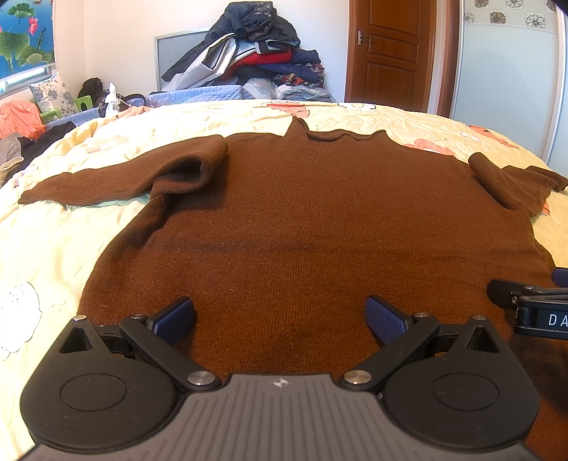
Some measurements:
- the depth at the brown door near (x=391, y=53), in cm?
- It's about 192.1 centimetres away.
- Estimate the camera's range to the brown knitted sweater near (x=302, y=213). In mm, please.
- 213 millimetres from the camera.
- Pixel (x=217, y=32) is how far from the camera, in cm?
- Around 149.8 centimetres.
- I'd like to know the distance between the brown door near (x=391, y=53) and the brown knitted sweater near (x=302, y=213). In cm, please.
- ~264.0 centimetres
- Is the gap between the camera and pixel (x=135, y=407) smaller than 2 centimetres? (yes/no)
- No
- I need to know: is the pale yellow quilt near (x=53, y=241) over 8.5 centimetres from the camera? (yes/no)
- Yes
